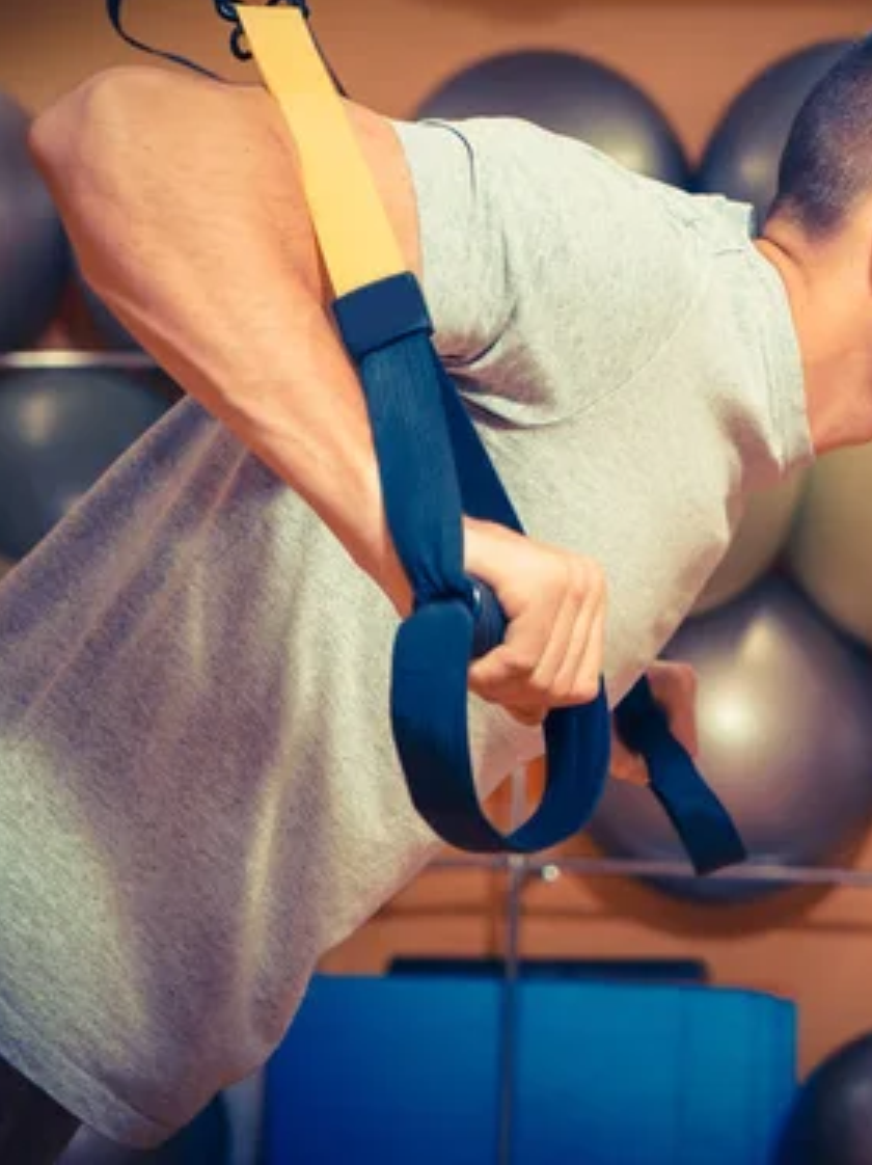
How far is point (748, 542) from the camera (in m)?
2.570
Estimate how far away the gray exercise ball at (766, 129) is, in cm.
274.8
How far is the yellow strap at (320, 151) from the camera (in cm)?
72.9
